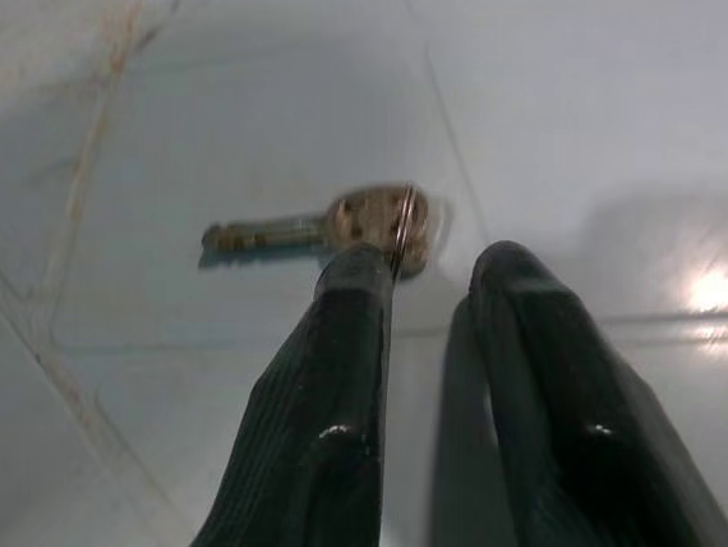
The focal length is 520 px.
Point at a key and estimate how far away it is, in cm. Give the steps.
Pixel: (386, 217)
Edges: (206, 231), (427, 231)
Size in the image = 427 - 206 = 221 px
Actual size ≈ 5.5 cm
Distance from the camera = focal length × actual size / size in the image = 520 × 5.5 / 221 = 12.9 cm
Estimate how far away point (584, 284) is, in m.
0.102
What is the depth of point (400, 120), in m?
0.142
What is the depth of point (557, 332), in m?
0.073
